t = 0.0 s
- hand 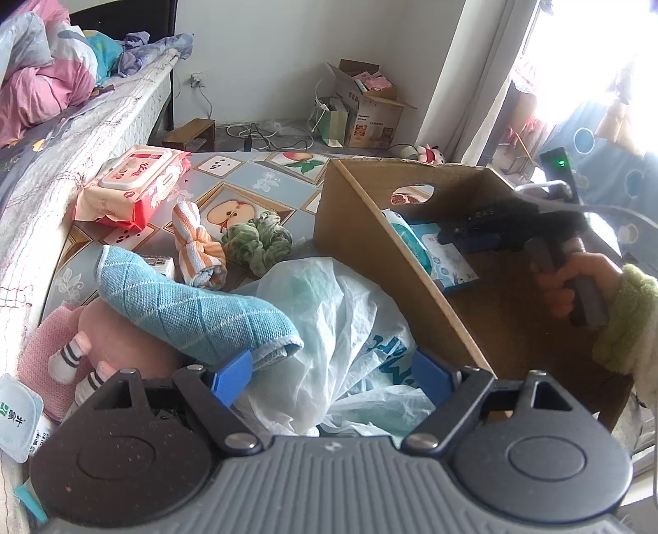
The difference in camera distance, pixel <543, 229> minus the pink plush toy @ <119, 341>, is 0.07 meters.
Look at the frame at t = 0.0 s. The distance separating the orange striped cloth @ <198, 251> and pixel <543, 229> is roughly 0.35 meters.
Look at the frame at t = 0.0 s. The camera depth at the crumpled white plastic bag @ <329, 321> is 0.20 meters.
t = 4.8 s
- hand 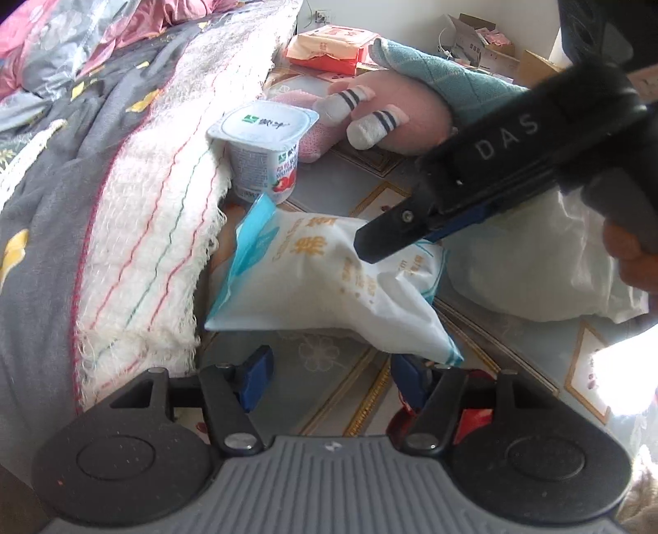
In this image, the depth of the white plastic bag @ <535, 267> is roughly 0.16 meters.
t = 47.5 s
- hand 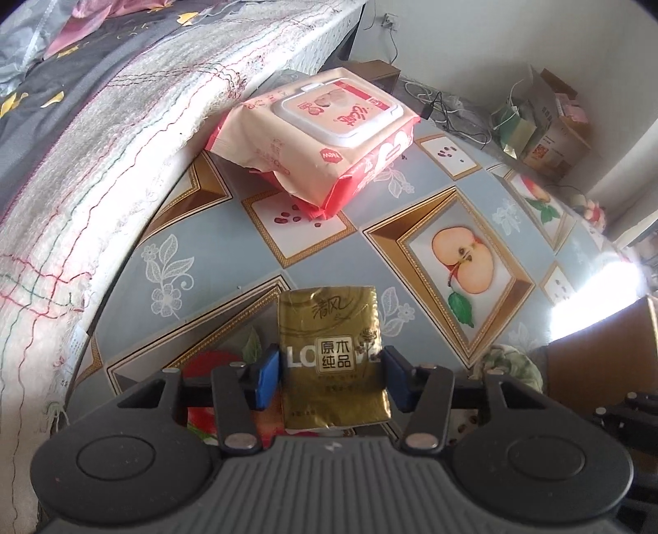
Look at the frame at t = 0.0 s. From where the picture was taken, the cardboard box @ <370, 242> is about 0.28 meters away.
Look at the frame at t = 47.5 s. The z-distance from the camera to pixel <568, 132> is 1.06 meters.
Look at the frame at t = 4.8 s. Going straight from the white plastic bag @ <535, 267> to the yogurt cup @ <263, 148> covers 0.18 meters.
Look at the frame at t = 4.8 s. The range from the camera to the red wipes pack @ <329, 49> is 0.36 meters.
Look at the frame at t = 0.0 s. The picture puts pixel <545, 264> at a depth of 0.26 meters.
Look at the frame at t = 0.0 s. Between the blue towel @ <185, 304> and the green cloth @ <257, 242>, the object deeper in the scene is the green cloth.
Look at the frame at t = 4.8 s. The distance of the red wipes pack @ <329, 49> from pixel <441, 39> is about 1.80 meters.
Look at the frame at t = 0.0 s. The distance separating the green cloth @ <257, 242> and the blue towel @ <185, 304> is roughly 0.16 meters.
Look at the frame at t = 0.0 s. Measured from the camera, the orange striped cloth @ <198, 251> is 0.28 meters away.
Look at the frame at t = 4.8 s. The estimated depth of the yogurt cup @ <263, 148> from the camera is 0.17 meters.
